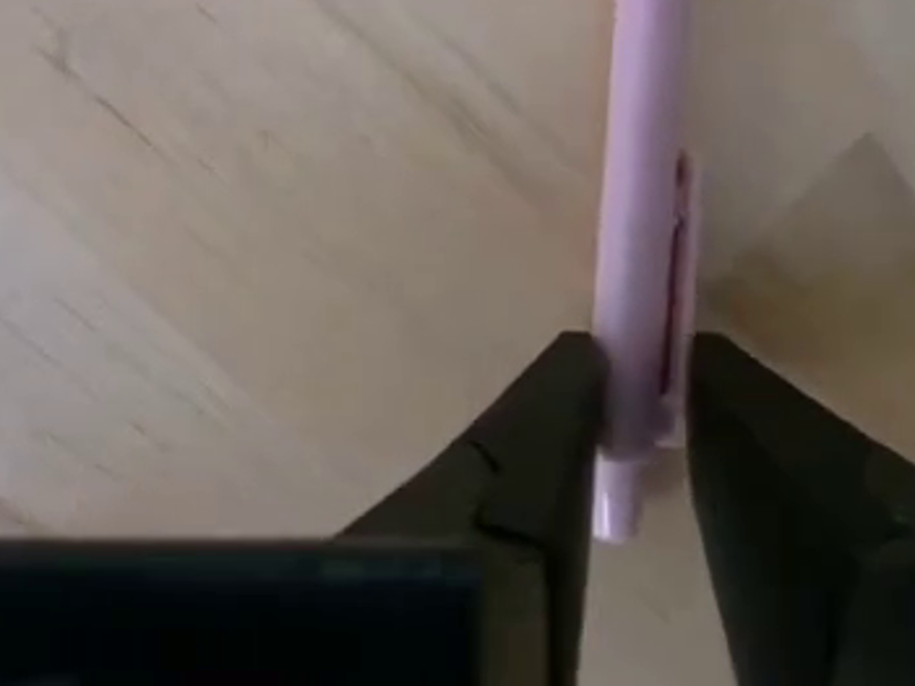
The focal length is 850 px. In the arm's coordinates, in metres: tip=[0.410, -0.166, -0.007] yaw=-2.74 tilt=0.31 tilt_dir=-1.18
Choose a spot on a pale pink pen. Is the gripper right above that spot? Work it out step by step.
Pale pink pen: pixel (645, 118)
Going straight down, the gripper lands at: (654, 376)
Gap right in the image ≈ -0.001 m
Gap up in the image ≈ 0.033 m
Image right, in the arm's axes = (cos(yaw), sin(yaw)) = (cos(-2.74), sin(-2.74)) = (-0.920, -0.391)
Image up, in the arm's axes = (-sin(yaw), cos(yaw)) = (0.391, -0.920)
Move = gap right × image right + gap up × image up = -0.001 × (-0.920, -0.391) + 0.033 × (0.391, -0.920) = (0.014, -0.030) m
Goal = tip + move = (0.410, -0.166) + (0.014, -0.030) = (0.424, -0.196) m
Length of the move = √(0.014² + (-0.030)²) = 0.033 m
Lined up (within 0.02 m)? 0.033 ≥ 0.02, so no
